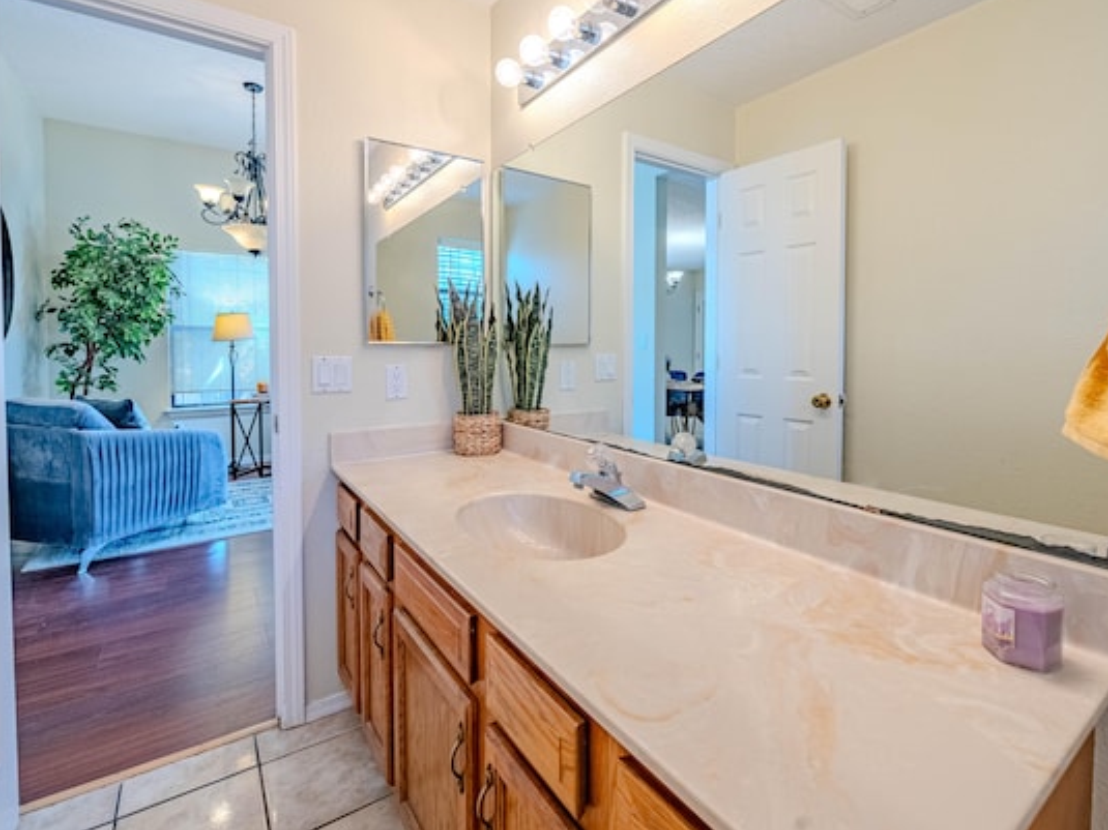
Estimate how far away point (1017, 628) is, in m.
0.696
